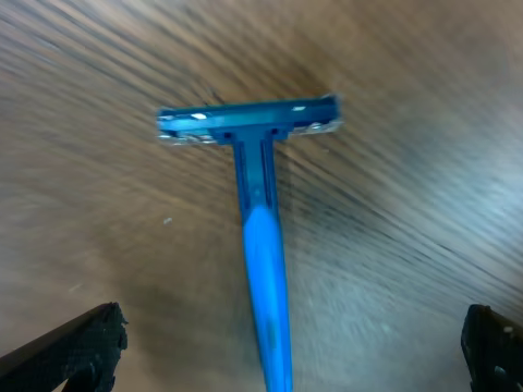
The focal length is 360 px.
- gripper-frame in-plane gripper move to the blue razor located at column 246, row 125: Left by 0 inches, up by 2 inches.
- distance from camera to the blue razor located at column 246, row 125: 3 inches.
